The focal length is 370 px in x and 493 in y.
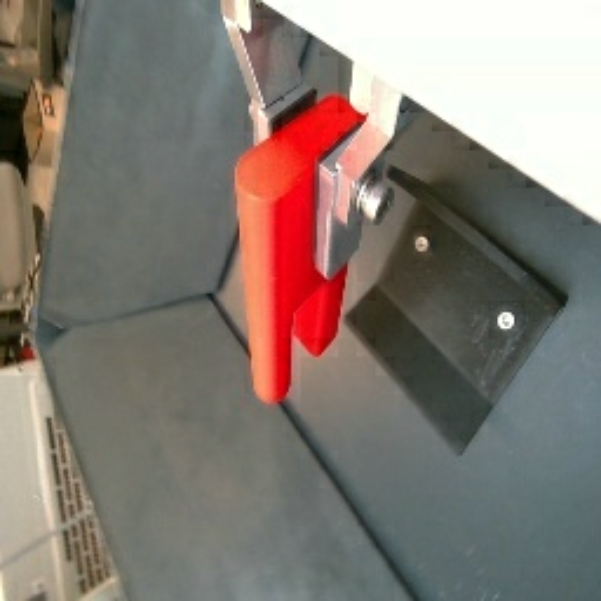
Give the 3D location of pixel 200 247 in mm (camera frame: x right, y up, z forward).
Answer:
(-113, 48, 445)

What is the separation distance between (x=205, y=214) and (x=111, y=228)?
117mm

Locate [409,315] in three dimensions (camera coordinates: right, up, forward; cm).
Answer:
(9.8, -1.0, 31.1)

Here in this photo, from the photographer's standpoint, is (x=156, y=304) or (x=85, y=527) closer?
(x=156, y=304)

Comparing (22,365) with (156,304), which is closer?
(156,304)

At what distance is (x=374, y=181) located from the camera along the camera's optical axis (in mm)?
108

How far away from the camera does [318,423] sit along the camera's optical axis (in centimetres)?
38.4

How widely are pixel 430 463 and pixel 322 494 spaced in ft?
0.36

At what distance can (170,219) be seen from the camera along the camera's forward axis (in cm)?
43.2

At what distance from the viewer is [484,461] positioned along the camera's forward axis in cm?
28.6

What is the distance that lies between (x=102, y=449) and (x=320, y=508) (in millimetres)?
250

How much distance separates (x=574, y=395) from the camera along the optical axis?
9.82 inches

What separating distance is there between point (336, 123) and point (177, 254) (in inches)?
14.26

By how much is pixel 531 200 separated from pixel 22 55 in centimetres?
295.8

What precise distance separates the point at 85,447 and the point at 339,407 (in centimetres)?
29.1

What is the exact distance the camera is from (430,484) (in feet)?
1.03

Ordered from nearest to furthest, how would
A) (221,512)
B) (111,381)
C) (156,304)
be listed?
1. (221,512)
2. (111,381)
3. (156,304)

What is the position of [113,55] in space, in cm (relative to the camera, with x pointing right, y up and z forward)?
(-18.3, 18.7, 36.9)

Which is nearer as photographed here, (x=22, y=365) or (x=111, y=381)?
(x=111, y=381)

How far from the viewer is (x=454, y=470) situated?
301 millimetres

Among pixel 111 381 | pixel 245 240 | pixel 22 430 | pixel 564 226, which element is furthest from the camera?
pixel 22 430

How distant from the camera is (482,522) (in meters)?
0.29

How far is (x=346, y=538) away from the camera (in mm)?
343
